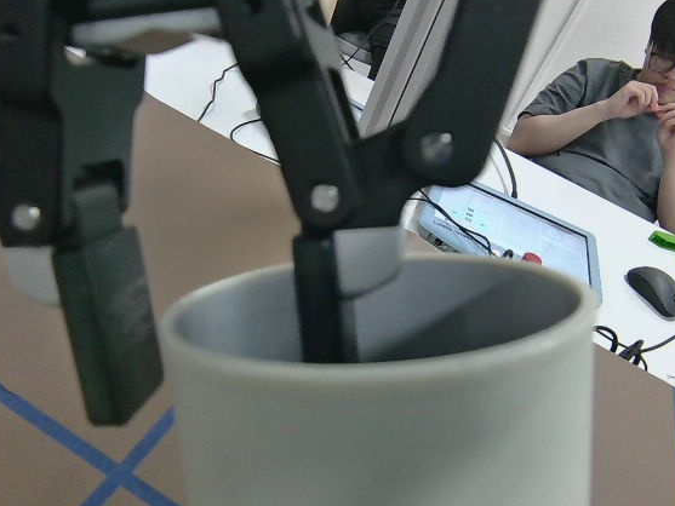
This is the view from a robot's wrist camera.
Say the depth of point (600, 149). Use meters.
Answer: Approximately 1.463 meters.
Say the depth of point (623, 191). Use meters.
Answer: Approximately 1.418 meters.
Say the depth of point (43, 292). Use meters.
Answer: Approximately 0.132 meters.
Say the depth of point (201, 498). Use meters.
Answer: Approximately 0.106 meters.
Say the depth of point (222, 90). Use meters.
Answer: Approximately 1.020 meters.
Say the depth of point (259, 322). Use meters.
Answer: Approximately 0.146 meters.
